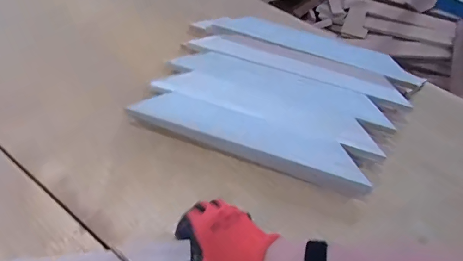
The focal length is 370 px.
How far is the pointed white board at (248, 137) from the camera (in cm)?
57.6
